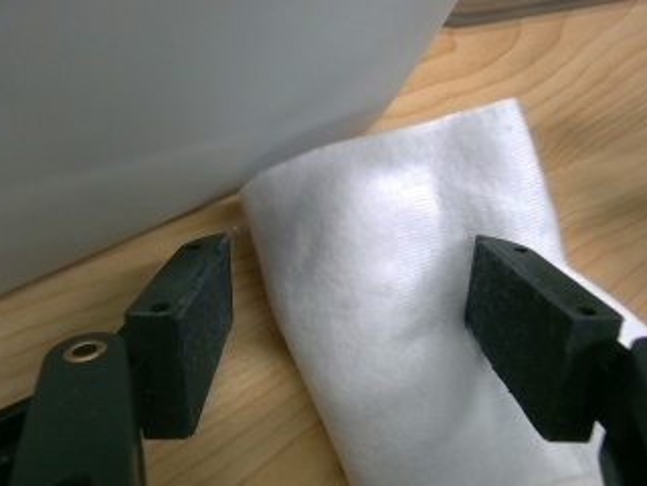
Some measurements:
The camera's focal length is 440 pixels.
| pixel (461, 246) observed depth (cm) | 13.4 |
| distance camera to the folded white cloth near (407, 304) (cm) | 13.9 |
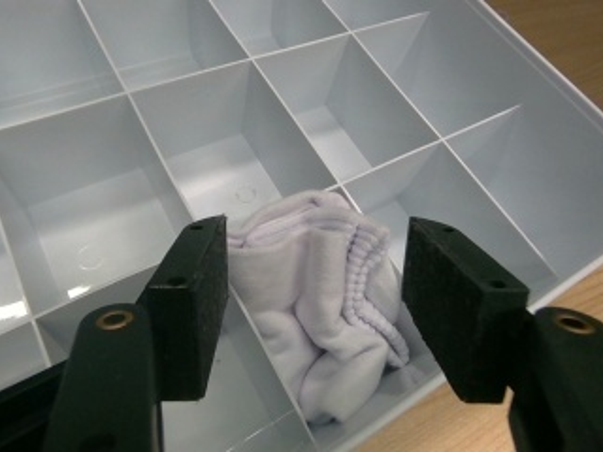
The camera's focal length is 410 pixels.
| the white plastic divided tray near (537, 170) observed depth (cm) | 25.6 |
| distance camera to the folded pale lilac cloth near (328, 302) (cm) | 17.1 |
